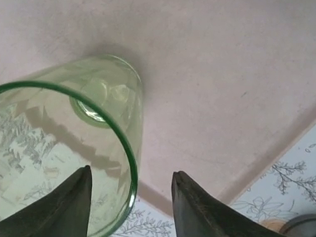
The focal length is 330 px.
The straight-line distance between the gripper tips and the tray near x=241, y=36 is 15.1 cm.
